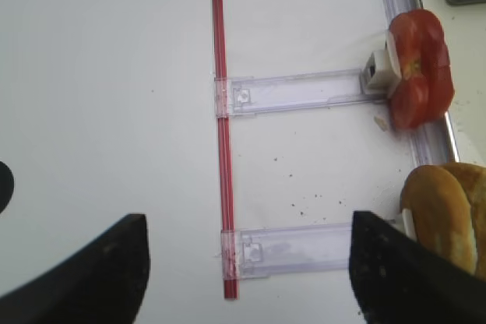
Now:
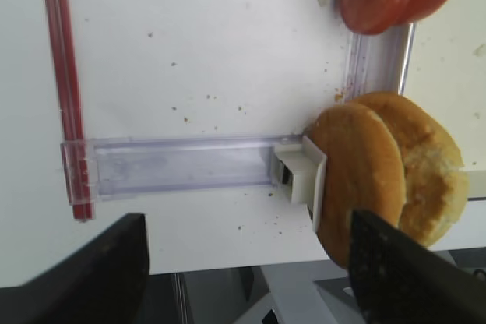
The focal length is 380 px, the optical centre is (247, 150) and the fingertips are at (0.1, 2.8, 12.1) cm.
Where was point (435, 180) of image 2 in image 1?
out of view
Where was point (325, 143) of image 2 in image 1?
[408, 204]
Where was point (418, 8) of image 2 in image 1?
[438, 104]
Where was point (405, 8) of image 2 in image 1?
[429, 103]
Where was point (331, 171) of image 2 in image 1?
[417, 219]
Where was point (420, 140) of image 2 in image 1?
[475, 178]
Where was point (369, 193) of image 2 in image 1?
[440, 207]
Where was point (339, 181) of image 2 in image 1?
[423, 219]
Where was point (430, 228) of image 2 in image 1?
out of view
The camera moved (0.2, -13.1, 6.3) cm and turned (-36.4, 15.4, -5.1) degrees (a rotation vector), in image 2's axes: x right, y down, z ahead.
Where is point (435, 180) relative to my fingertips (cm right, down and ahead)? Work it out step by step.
Match in image 1: out of view, so can't triangulate
Depth by eye: about 18.1 cm
Right of the camera = (x - centre x) * depth / focal length = (435 - 247) * 18.1 / 380 = 9.0 cm
Down from the camera = (y - centre y) * depth / focal length = (180 - 150) * 18.1 / 380 = 1.4 cm
Offset = (right, down, depth) - fingertips = (9.0, 1.4, 18.1) - (0.1, 2.8, 12.1) = (8.9, -1.4, 6.0) cm
Between the fingers? no
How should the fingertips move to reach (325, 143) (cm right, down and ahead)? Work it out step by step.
Match in image 1: (408, 204)
Lens distortion: small
Without the rotation = (408, 204) rotated by (36.4, -15.4, 5.1) degrees = (311, -39)
Disparity in y = -39 - 143 = -182 px
Pixels from centre = -39 - 150 = -189 px
Depth = (focal length * move down - pixels from centre * move ahead) / disparity = (380 * (-13.1) - (-189) * 6.3) / (-182) = (-4978 - (-1190.7)) / (-182) = -3787.3 / (-182) = 20.8 cm
Right of the camera = (x - centre x) * depth / focal length = (325 - 247) * 20.8 / 380 = 4.3 cm
Down from the camera = (y - centre y) * depth / focal length = (143 - 150) * 20.8 / 380 = -0.4 cm
Offset = (right, down, depth) - fingertips = (4.3, -0.4, 20.8) - (0.1, 2.8, 12.1) = (4.2, -3.2, 8.7) cm
Between the fingers? no
